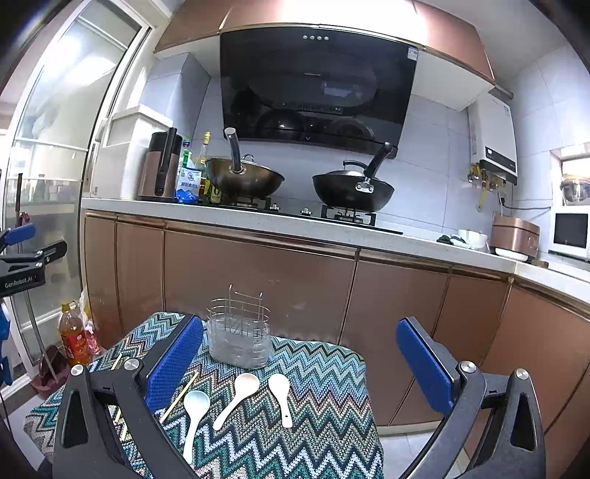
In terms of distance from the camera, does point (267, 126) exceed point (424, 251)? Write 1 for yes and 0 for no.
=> 1
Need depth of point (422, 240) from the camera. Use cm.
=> 54.4 centimeters.
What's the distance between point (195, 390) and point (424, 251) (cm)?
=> 63.6 centimeters.
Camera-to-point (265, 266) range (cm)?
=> 59.6 centimeters.
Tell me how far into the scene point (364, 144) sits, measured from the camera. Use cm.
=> 100.4 centimeters.
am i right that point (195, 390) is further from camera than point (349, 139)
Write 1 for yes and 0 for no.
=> 0
